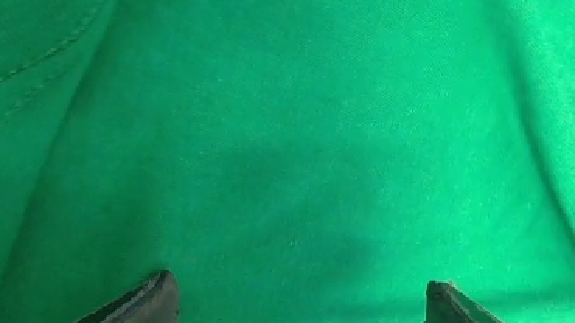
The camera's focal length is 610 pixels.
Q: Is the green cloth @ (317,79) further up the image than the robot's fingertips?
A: Yes.
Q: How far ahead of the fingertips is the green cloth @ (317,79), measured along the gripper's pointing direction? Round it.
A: 0.05 m.
